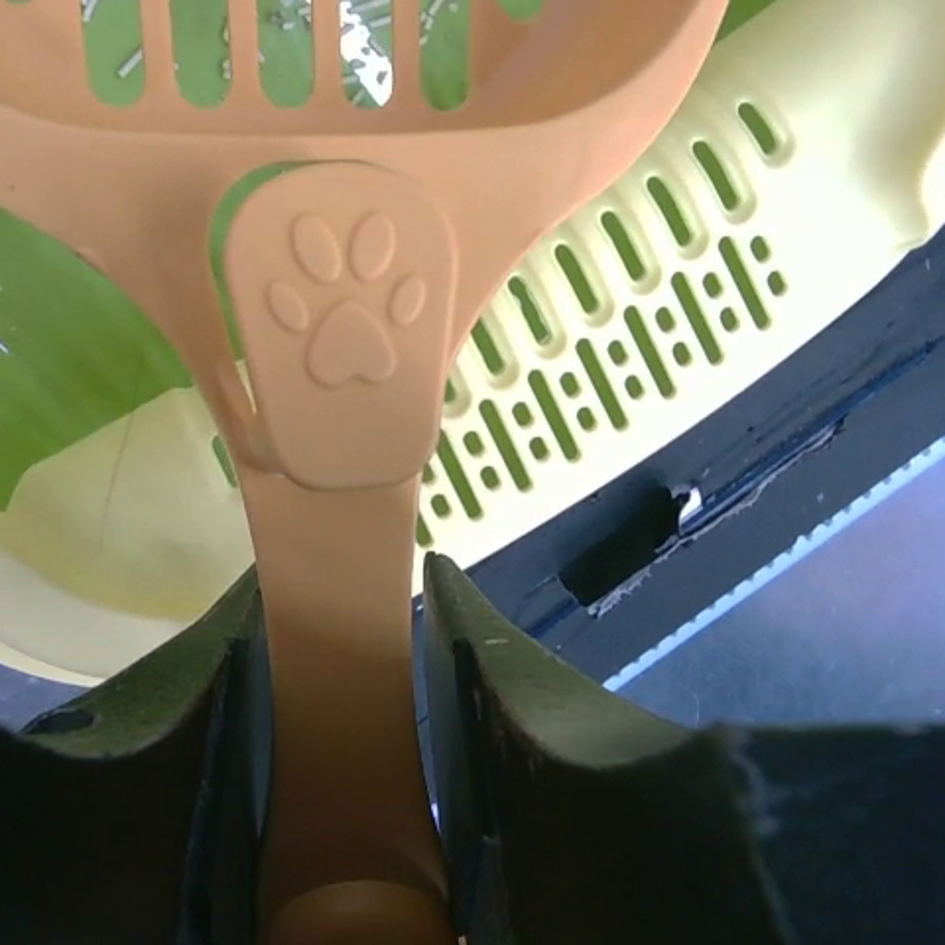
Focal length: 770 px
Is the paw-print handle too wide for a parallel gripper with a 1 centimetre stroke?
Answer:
Yes.
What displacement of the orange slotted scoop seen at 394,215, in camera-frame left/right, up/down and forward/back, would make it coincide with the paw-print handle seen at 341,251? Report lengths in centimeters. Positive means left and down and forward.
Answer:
[0.5, 0.3, 0.1]
